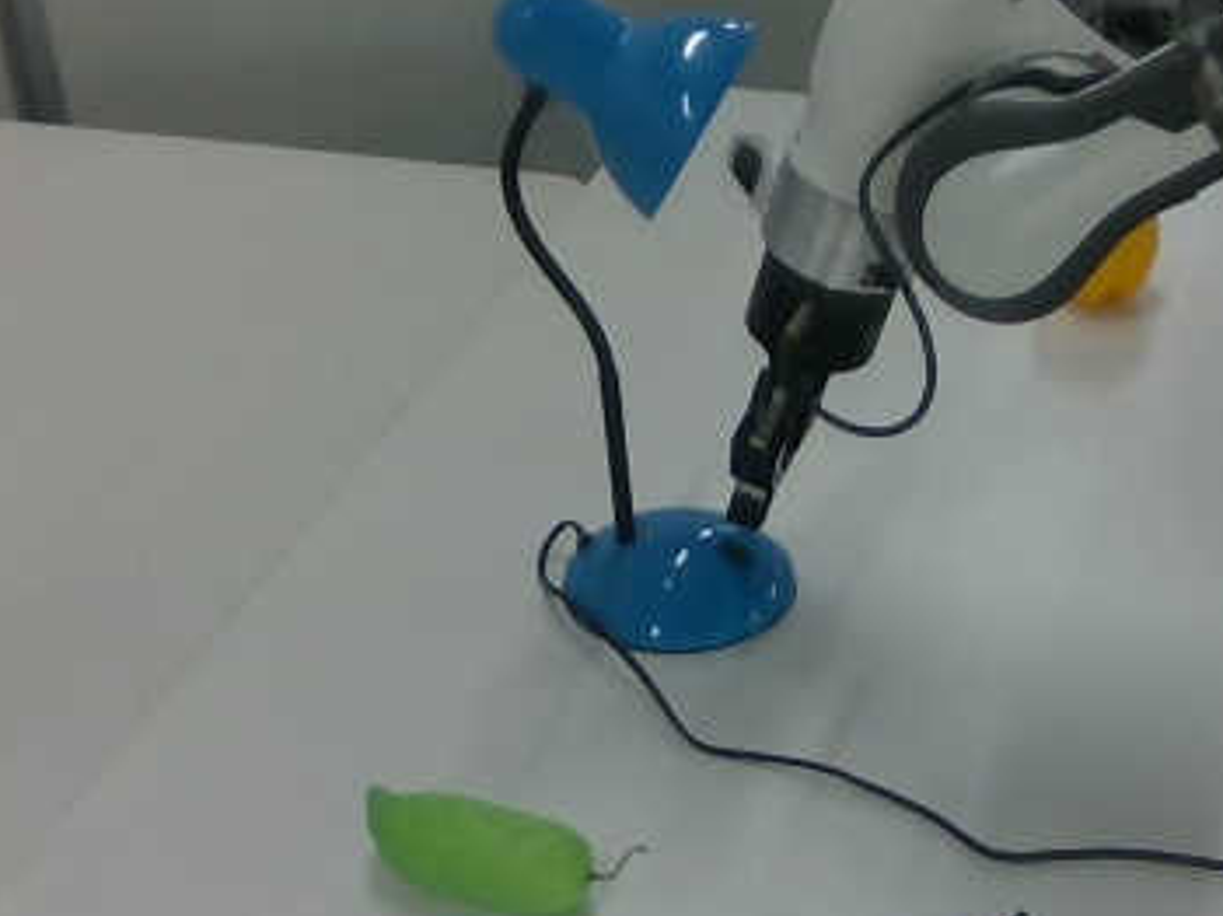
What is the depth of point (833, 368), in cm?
113.1
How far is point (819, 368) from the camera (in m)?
1.130
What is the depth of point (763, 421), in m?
1.141
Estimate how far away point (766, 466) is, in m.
1.149
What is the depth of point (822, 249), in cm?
108.0
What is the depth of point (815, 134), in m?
1.061
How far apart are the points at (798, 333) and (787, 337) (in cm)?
0.7
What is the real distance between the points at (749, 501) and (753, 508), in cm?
0.5
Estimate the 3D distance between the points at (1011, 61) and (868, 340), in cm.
17.1
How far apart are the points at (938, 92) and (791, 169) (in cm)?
9.0
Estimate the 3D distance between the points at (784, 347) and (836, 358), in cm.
2.8
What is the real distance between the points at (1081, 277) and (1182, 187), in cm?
6.1
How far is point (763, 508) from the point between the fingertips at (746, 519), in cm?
2.0
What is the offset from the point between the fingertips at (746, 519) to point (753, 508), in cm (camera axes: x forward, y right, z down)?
-2.3, 0.3, -0.4
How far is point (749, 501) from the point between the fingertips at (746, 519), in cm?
2.6
